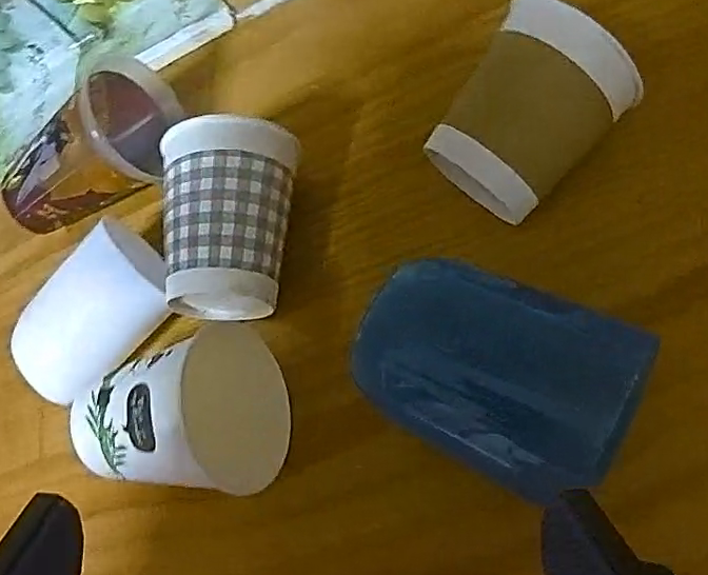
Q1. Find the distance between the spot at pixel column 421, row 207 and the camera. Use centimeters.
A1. ~31.0 cm

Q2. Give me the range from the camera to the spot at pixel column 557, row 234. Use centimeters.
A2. ~27.7 cm

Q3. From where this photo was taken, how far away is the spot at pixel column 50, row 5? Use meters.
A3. ~0.466 m

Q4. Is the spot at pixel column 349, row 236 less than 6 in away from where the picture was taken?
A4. No

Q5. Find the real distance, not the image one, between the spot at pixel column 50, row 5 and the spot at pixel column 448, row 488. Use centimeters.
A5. ~48.2 cm

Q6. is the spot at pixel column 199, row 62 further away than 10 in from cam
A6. Yes

